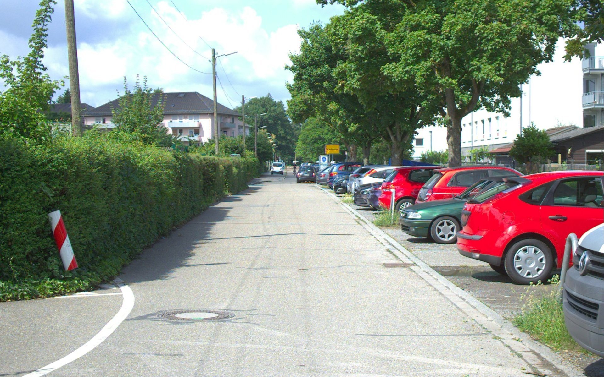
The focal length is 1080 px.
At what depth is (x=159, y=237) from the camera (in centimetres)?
2037

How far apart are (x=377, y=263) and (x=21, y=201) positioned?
6544 mm

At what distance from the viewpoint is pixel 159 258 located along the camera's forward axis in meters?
17.6

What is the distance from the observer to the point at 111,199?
1516cm

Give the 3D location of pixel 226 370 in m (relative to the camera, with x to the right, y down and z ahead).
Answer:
(-0.56, 1.40, 8.14)

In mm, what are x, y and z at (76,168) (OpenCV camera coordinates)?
(-2777, -195, 13427)

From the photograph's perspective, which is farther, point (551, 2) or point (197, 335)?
point (551, 2)

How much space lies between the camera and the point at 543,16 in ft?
79.6

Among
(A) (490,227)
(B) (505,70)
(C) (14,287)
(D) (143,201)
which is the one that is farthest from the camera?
(B) (505,70)

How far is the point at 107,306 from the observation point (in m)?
11.7

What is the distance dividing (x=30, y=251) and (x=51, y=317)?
2020 mm

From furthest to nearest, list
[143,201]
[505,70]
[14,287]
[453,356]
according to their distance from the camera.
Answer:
[505,70], [143,201], [14,287], [453,356]

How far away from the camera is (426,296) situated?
42.1 ft

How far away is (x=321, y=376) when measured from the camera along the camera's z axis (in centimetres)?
797

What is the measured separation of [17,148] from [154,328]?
12.0ft

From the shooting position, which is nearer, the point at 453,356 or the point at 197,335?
the point at 453,356

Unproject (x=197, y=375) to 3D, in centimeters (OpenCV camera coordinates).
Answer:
(-77, 142, 807)

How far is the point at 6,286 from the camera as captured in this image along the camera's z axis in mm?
12184

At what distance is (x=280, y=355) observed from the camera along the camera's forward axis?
8.80 metres

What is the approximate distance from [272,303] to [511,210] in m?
3.83

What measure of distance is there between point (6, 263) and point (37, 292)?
1.78 ft

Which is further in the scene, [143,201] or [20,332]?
[143,201]

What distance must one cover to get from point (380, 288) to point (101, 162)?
4.19 meters
